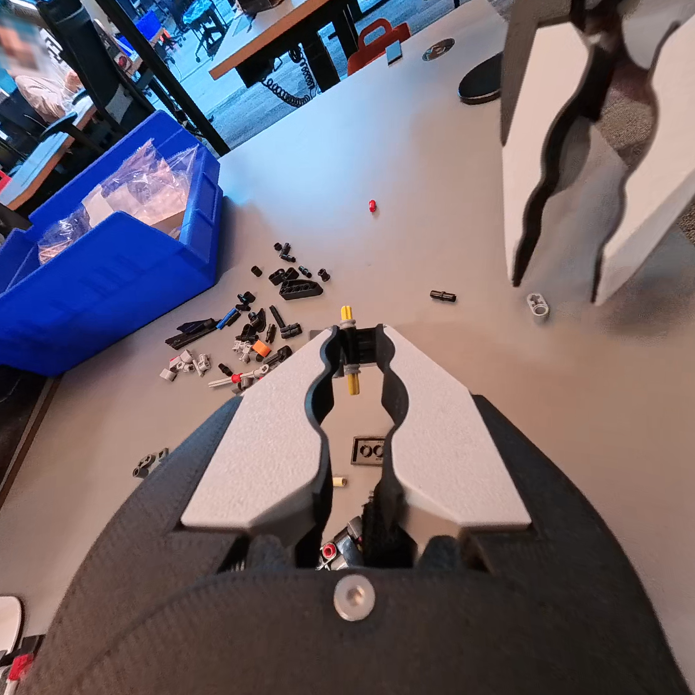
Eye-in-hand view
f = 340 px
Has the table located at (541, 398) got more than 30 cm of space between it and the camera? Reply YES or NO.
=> NO.
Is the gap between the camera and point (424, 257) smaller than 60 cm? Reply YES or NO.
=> YES.
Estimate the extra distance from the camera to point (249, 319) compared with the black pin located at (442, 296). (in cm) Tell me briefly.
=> Roughly 8.2 cm farther from the camera.
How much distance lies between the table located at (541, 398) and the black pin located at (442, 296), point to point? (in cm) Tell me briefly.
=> approx 8.3 cm
